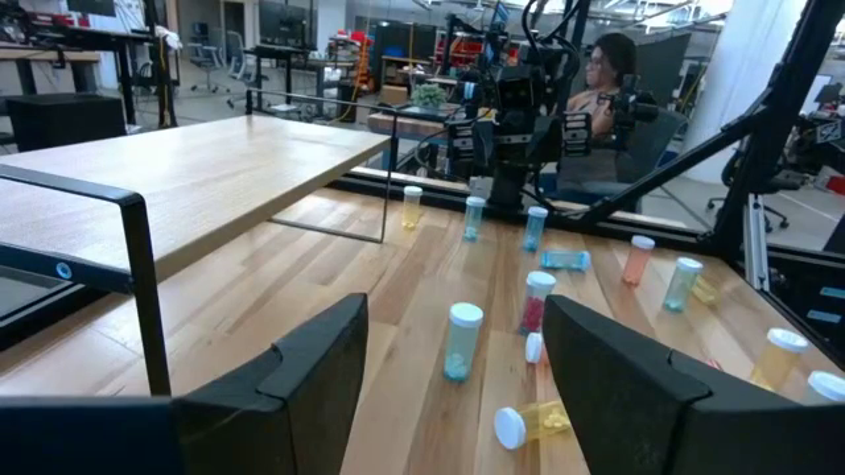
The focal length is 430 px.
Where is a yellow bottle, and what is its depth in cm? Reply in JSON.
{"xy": [530, 422], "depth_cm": 31.6}
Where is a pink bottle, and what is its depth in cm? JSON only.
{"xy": [641, 243], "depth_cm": 54.7}
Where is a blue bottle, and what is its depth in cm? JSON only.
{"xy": [538, 211], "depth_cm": 61.6}
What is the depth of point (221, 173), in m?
0.317
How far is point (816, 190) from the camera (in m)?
4.591
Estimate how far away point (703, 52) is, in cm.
350.8
